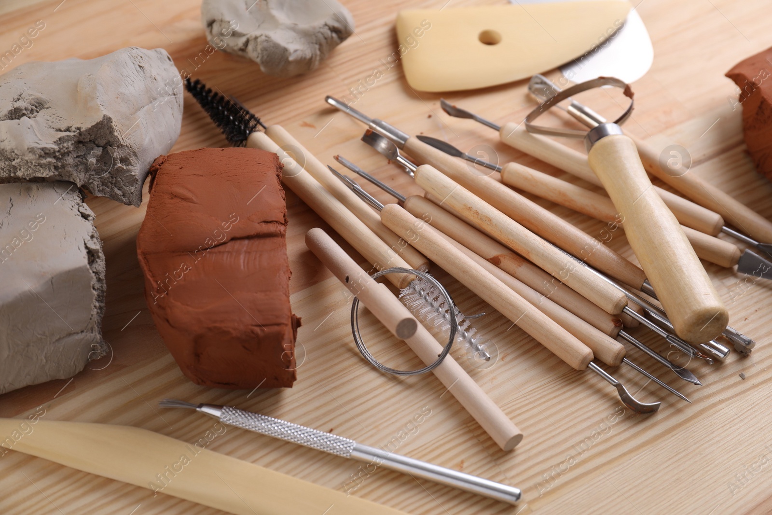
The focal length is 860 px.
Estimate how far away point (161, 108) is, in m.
0.339
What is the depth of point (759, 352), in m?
0.323
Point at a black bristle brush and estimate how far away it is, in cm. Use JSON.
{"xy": [225, 113], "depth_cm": 37.7}
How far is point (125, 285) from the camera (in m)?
0.334
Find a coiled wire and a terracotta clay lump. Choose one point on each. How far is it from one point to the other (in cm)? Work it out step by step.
Coiled wire: at (362, 343), depth ≈ 32.1 cm
Terracotta clay lump: at (220, 266), depth ≈ 28.9 cm
Difference in the image plane ≈ 5.5 cm
Depth difference = 32.1 - 28.9 = 3.2 cm
Distance = sqrt(difference in the image plane^2 + depth difference^2) = sqrt(5.5^2 + 3.2^2) = 6.4 cm
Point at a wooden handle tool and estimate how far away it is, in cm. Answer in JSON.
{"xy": [527, 214], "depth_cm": 34.1}
